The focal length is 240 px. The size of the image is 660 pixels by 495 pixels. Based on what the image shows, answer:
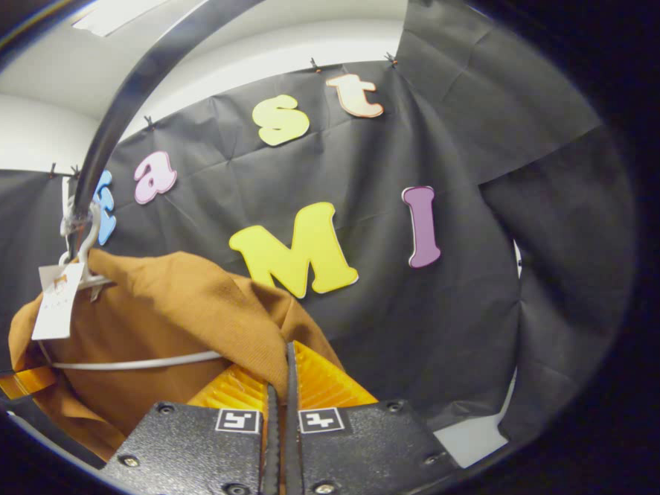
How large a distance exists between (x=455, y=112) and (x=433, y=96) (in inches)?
5.49

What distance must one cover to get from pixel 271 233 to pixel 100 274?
0.59m

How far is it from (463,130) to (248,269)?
94.5cm

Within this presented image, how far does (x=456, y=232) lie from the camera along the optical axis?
28.51 inches

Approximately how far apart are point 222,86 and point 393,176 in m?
0.99

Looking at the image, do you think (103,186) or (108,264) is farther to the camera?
(103,186)

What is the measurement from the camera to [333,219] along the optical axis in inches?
28.34

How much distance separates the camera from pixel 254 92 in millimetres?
745

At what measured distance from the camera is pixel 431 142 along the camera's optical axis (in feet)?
2.44

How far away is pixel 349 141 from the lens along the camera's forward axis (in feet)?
2.42

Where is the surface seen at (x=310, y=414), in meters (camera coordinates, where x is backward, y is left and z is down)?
(-0.066, 0.003, 0.068)

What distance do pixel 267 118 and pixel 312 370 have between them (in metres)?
0.91

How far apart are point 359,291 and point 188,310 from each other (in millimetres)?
640

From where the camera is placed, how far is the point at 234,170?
2.384 ft

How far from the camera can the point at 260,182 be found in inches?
28.51

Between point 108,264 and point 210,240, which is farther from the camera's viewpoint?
point 210,240

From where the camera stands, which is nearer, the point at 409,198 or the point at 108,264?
the point at 108,264

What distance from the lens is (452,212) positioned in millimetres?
723

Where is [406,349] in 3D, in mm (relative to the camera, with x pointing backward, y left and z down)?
(-727, -282, 389)

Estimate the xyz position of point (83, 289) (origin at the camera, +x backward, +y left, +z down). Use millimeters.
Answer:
(-113, 198, 40)

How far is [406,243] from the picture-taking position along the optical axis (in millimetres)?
722
